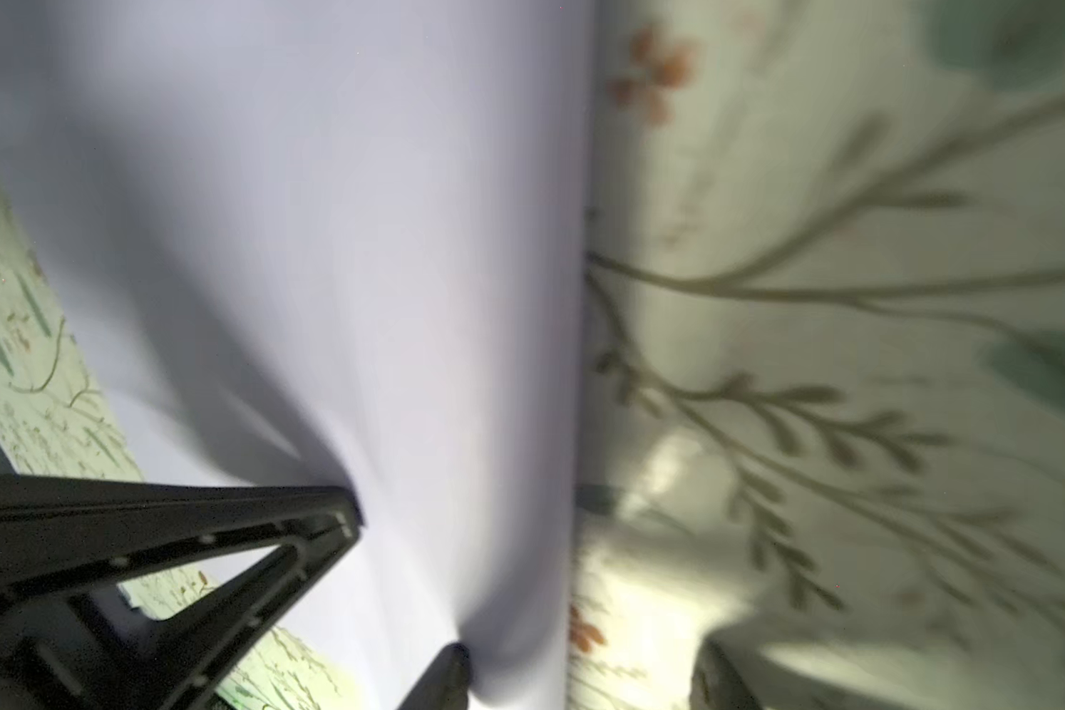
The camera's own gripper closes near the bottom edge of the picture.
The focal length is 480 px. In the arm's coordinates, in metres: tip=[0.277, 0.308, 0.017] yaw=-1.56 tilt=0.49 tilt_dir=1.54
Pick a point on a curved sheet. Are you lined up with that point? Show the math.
Curved sheet: pixel (289, 165)
Going straight down, the gripper lands at: (613, 626)
Offset right in the picture ~ -0.051 m
Offset up in the picture ~ 0.085 m
Picture right, in the arm's axes = (cos(yaw), sin(yaw)) = (cos(-1.56), sin(-1.56)) = (0.011, -1.000)
Picture up, in the arm's axes = (-sin(yaw), cos(yaw)) = (1.000, 0.011)
Move = offset right * picture right + offset up * picture up = -0.051 * (0.011, -1.000) + 0.085 * (1.000, 0.011) = (0.084, 0.052) m
New position = tip + move = (0.277, 0.308) + (0.084, 0.052) = (0.361, 0.360) m
Distance to move = sqrt(0.084**2 + 0.052**2) = 0.099 m
Lined up (within 0.02 m)? 0.099 >= 0.02, so no
